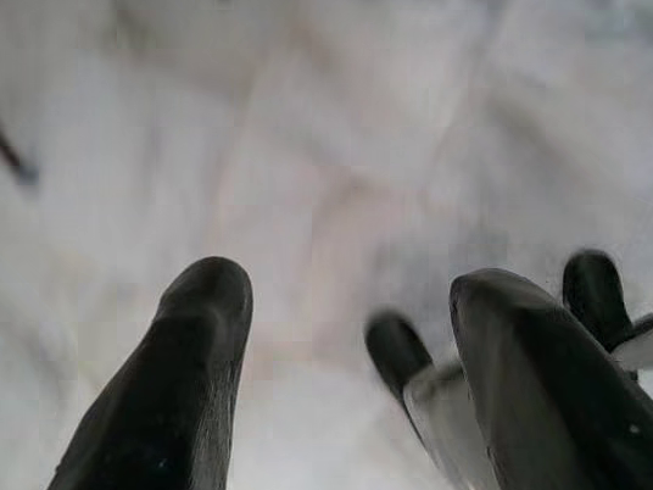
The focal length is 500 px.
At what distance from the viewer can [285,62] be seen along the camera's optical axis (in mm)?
680

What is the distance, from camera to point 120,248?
67.2cm

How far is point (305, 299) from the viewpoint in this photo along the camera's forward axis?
654mm

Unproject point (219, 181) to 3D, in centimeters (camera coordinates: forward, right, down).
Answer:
(67.2, -14.4, -8.6)

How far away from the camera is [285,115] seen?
26.52 inches

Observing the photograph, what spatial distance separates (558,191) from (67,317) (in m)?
0.683

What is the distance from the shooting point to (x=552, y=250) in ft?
2.129

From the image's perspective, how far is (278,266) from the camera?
2.162 feet

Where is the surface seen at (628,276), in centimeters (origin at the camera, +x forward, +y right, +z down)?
(64.8, 39.3, 4.1)

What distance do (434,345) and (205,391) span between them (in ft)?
2.011

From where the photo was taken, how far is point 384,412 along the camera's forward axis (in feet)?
2.097

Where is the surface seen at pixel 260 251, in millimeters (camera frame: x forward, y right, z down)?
(661, -88, 10)

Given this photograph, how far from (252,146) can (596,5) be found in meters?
0.496

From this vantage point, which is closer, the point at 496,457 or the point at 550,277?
the point at 496,457

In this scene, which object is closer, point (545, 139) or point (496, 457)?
point (496, 457)

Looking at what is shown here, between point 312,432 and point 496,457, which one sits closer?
point 496,457

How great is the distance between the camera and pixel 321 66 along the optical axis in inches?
26.64

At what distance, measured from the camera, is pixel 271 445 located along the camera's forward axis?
64.3 cm

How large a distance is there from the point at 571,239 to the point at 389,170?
254mm

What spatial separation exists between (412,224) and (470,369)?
1.875 ft

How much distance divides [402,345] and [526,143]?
1.025 ft
